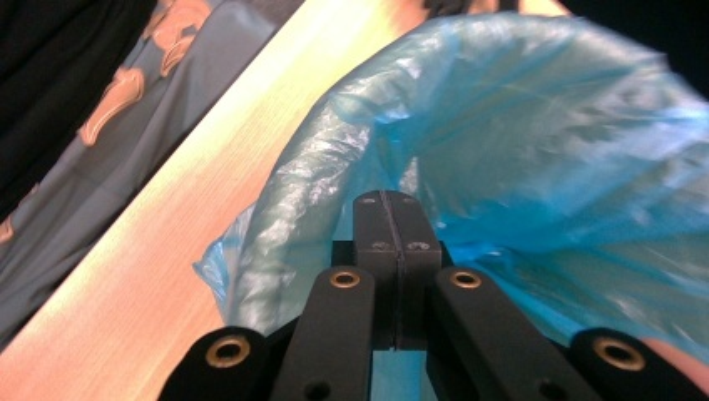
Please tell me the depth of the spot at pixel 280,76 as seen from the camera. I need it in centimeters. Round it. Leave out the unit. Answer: 32
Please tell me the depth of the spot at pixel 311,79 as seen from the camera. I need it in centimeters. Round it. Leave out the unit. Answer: 33
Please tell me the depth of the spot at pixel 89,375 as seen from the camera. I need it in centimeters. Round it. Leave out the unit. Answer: 23
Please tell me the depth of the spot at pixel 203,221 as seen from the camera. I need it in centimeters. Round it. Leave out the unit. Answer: 27
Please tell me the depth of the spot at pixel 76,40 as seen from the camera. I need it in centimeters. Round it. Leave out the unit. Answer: 28
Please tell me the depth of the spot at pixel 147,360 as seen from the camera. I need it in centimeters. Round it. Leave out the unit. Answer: 24
